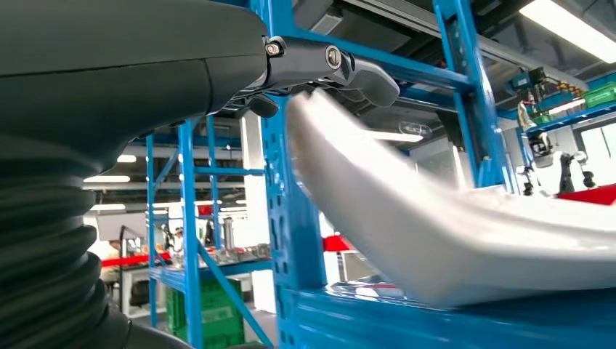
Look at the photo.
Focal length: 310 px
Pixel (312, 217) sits 266 millimeters from the camera.
